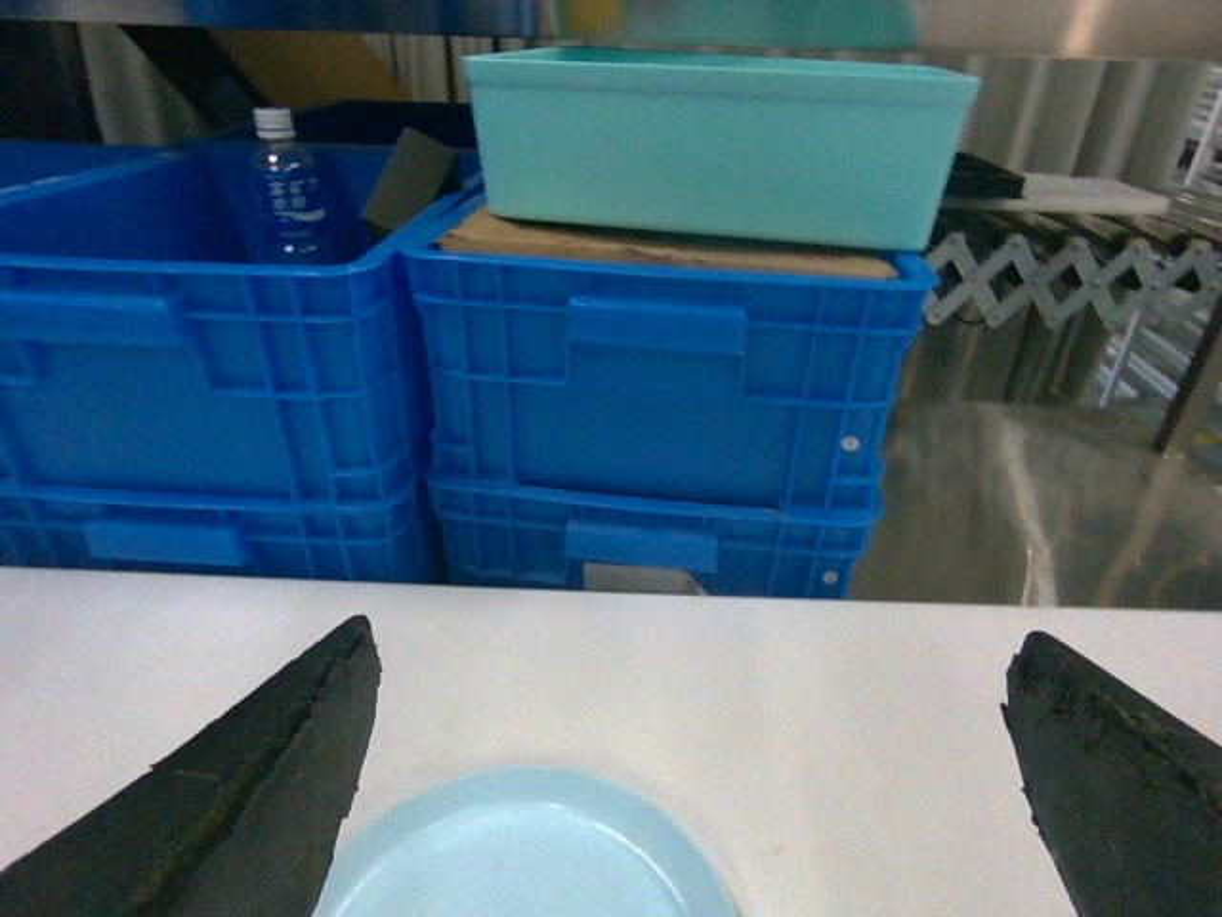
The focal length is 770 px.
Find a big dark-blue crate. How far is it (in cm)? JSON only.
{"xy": [673, 383], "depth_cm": 47.4}
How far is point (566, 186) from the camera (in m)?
0.50
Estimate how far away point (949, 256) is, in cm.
121.4
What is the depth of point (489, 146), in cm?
50.2
